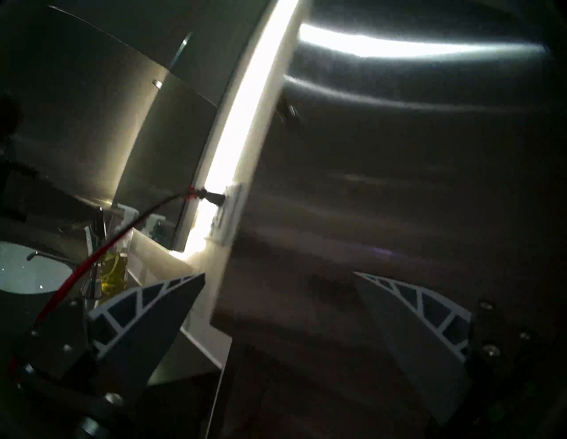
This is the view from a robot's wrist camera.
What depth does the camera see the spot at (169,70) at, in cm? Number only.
95.0

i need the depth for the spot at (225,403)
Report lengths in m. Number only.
0.285

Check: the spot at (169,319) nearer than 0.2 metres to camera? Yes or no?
yes

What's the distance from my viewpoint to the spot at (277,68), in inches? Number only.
18.1

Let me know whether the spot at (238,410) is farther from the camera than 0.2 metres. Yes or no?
yes

